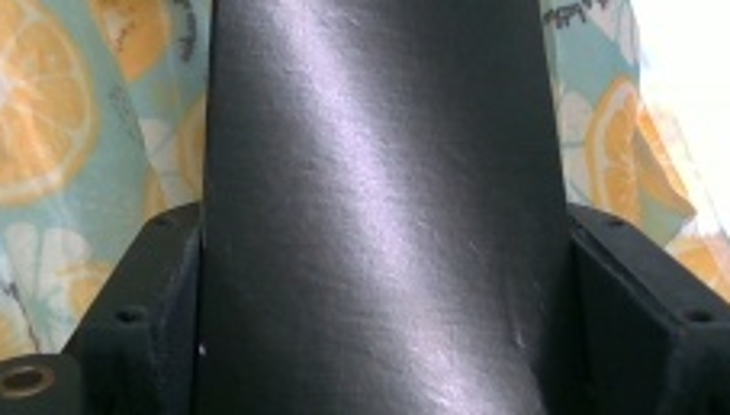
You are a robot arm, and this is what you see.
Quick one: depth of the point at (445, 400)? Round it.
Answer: Estimated at 3 in.
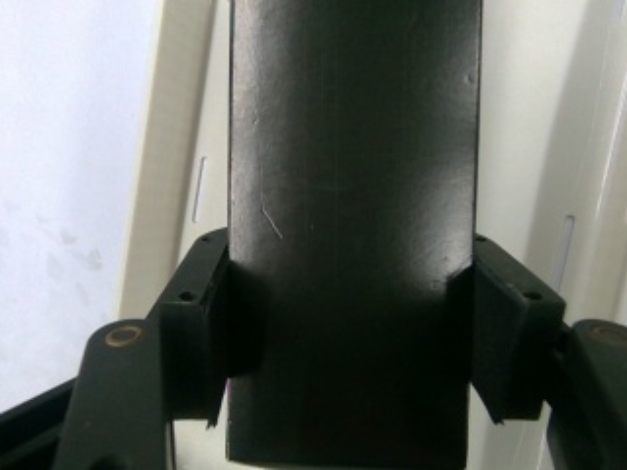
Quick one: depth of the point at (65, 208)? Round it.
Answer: Estimated at 10 in.
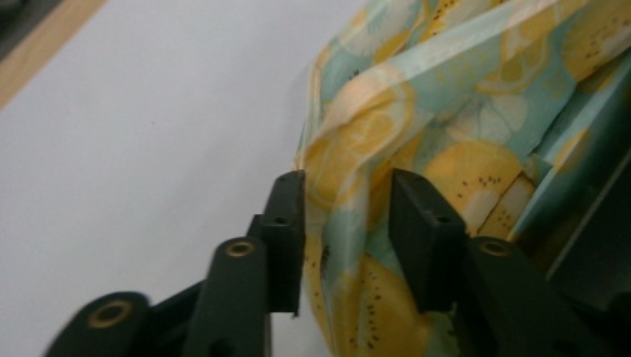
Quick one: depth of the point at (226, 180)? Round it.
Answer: Estimated at 7 in.
